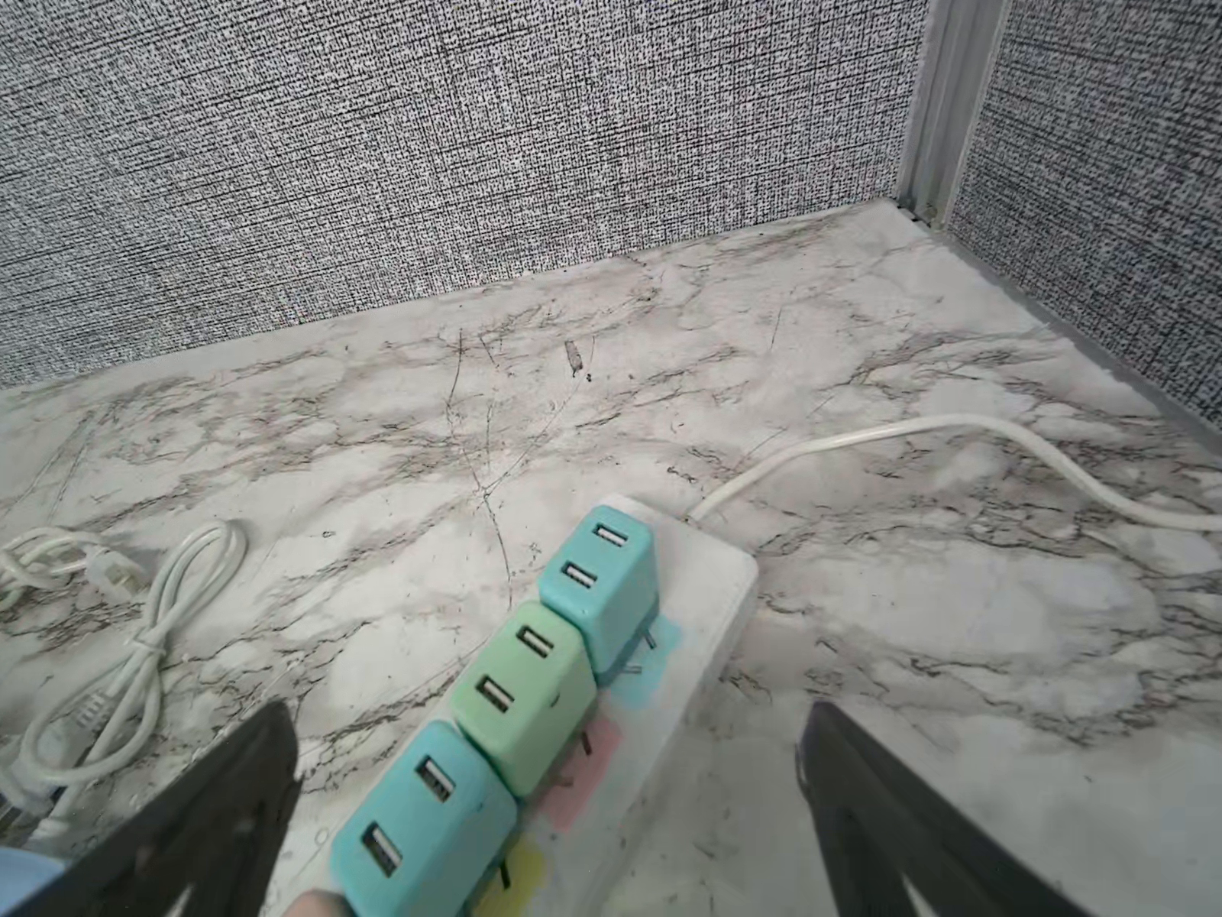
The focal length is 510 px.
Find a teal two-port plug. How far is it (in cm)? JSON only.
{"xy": [414, 851], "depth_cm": 12.7}
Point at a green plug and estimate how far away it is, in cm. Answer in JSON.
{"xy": [525, 689], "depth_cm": 14.9}
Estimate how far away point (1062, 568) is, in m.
0.213
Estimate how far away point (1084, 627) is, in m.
0.197
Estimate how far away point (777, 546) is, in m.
0.250
